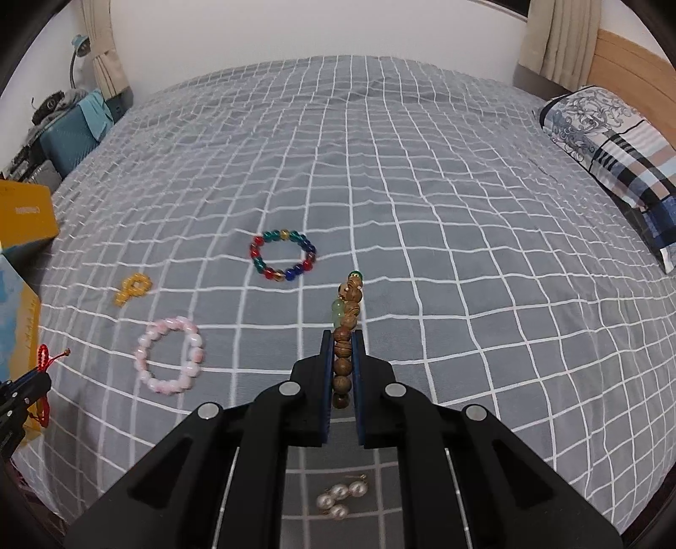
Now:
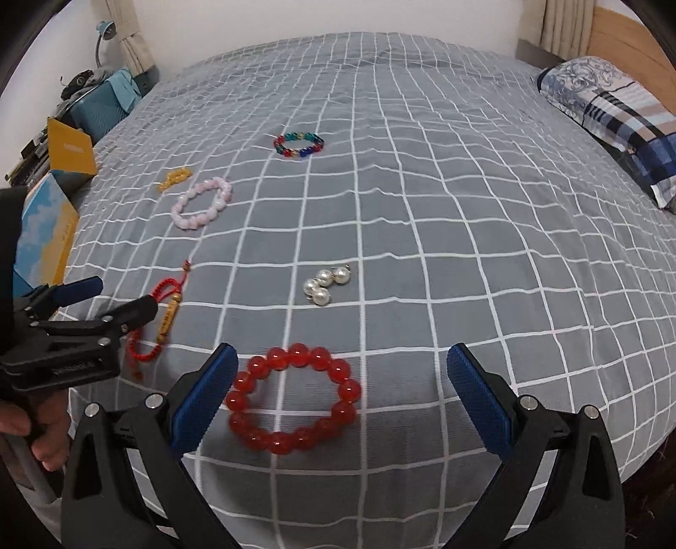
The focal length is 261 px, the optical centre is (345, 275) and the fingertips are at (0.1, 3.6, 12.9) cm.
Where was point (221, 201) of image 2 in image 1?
[193, 365]
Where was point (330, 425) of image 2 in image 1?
out of view
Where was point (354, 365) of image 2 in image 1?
out of view
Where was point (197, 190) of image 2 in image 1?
[160, 330]
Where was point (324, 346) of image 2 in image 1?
out of view
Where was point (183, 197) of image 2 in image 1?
[146, 336]
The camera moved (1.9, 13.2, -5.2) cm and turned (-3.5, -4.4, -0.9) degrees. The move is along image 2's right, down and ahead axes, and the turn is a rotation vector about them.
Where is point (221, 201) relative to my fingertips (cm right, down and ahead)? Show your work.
In image 1: (193, 365)
Lens distortion: too large to triangulate
Depth: about 23.1 cm
Right of the camera: about -12.3 cm
Down from the camera: about -7.3 cm
From the fingertips = (right, down, depth) - fingertips = (-12.3, -7.3, 23.1) - (0.1, 3.6, 12.9) = (-12.4, -10.9, 10.2) cm
Between the fingers? no
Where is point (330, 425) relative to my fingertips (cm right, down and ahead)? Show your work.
In image 1: out of view, so can't triangulate
Depth: about 12.3 cm
Right of the camera: about -0.8 cm
Down from the camera: about 8.1 cm
From the fingertips = (right, down, depth) - fingertips = (-0.8, 8.1, 12.3) - (0.1, 3.6, 12.9) = (-0.9, 4.5, -0.6) cm
Between the fingers? no
